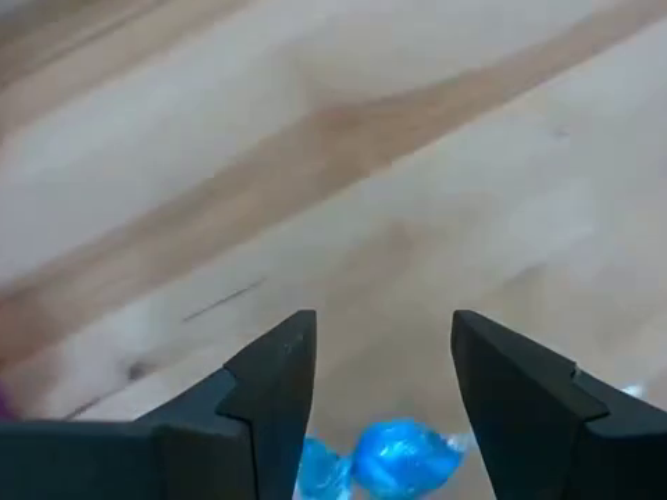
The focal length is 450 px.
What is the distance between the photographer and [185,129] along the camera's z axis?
131 millimetres

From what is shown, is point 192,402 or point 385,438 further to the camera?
point 385,438

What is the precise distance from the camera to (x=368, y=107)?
0.129 m

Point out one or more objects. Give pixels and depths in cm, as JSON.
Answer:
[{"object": "light blue candy", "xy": [381, 459], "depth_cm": 11.9}]

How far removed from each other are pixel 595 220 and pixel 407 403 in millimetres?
76

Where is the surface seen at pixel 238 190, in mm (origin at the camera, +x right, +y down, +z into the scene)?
(-27, -17, 130)

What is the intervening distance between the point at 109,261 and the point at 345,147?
7.6 centimetres

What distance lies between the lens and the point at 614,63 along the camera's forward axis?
0.414 ft

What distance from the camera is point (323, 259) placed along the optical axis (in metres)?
0.129

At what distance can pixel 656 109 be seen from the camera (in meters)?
0.126

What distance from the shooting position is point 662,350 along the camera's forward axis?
0.413ft

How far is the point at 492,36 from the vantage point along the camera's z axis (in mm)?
128

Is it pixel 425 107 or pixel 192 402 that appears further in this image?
pixel 425 107

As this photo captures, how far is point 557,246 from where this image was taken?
127mm

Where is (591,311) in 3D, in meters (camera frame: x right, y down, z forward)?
(0.075, 0.018, 0.127)

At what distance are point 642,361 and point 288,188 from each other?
0.114 meters
